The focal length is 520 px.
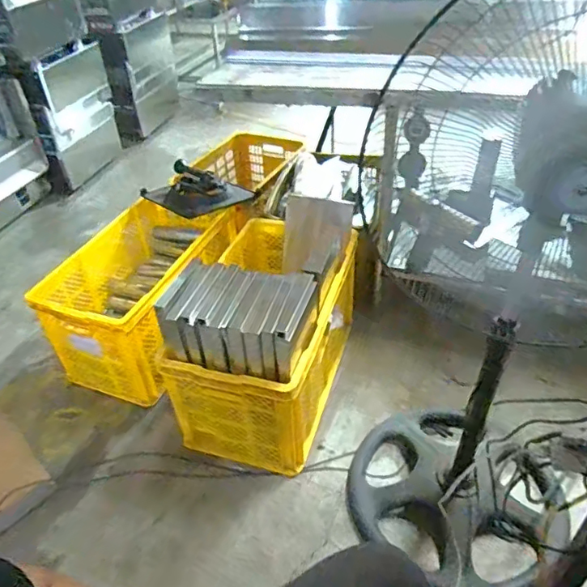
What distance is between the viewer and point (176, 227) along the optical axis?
200.6 centimetres

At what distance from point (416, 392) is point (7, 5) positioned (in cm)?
227.1

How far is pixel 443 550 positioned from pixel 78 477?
0.924 m

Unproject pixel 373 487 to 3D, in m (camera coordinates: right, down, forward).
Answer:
(0.197, 0.483, 1.288)

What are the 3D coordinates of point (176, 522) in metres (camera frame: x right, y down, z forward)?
(-0.282, 0.556, 1.228)

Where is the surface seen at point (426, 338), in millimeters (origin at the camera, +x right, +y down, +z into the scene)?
(425, 146, 1698)

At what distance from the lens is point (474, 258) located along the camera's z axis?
1.655 m

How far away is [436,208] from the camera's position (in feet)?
5.918

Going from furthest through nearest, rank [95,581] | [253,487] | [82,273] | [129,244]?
[129,244]
[82,273]
[253,487]
[95,581]

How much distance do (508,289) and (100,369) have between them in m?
1.215

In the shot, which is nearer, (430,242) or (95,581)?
(95,581)

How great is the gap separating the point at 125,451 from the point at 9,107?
72.86 inches

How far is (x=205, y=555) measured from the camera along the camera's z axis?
46.96 inches

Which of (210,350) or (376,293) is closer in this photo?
(210,350)

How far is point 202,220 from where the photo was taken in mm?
1741

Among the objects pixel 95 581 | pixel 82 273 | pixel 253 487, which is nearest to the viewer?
pixel 95 581

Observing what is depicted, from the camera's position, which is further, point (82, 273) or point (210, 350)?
point (82, 273)

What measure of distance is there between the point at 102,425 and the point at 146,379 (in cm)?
19.6

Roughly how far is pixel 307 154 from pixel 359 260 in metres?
0.548

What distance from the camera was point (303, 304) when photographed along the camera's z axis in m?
1.137

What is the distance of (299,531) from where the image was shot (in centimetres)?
122.9

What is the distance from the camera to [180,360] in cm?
117.8

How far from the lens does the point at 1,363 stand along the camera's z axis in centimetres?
178.6
